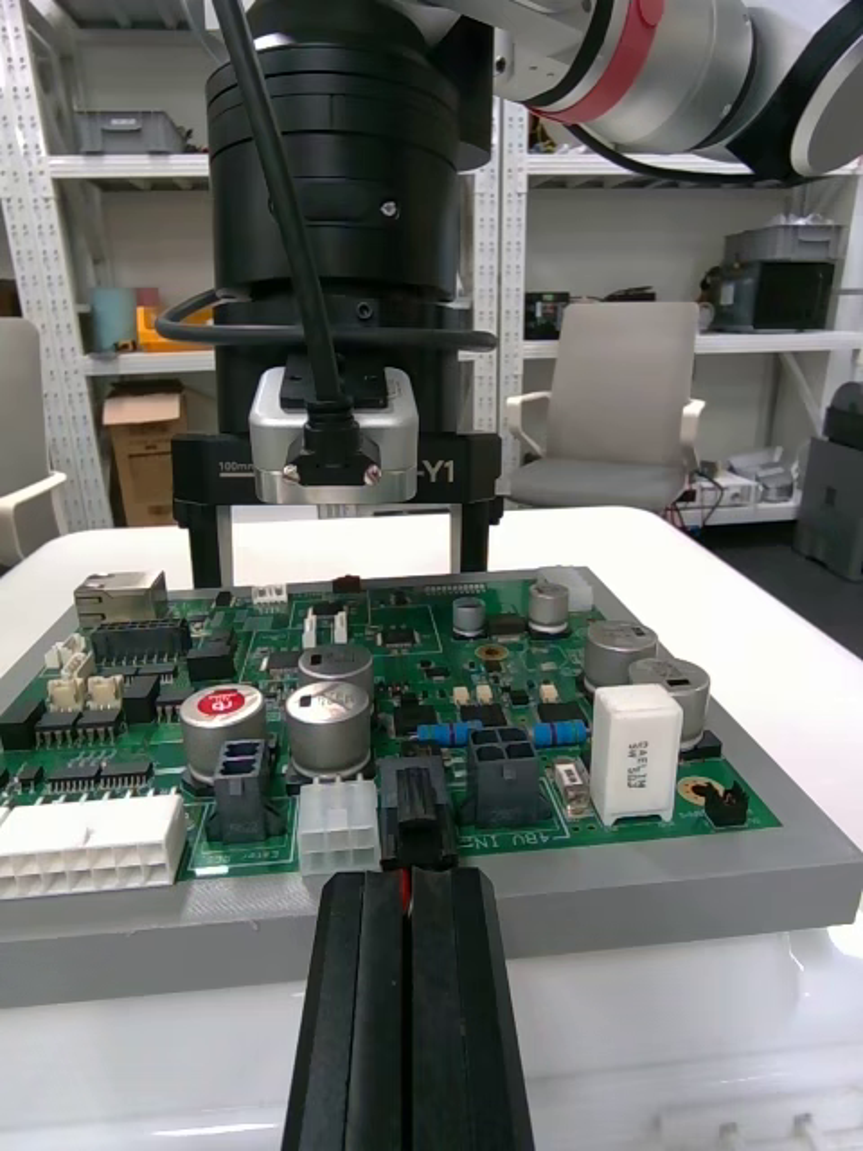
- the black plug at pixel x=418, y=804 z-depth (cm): 12.2
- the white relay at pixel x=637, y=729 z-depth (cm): 13.0
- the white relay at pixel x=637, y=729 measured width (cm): 1.7
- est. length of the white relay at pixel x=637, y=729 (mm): 25
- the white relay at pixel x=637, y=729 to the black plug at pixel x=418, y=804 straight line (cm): 4.3
